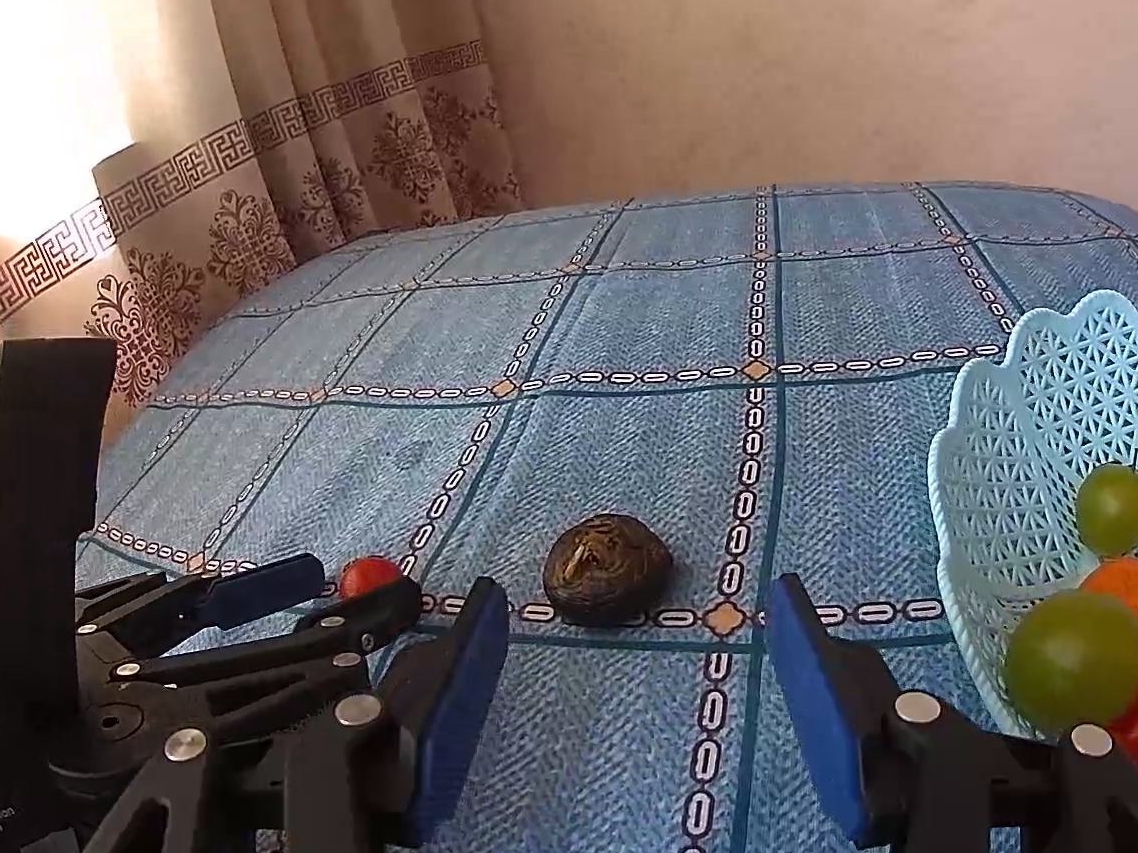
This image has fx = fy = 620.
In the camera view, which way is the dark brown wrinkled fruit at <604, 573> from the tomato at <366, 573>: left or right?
right
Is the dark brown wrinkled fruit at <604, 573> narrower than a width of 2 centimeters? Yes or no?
no
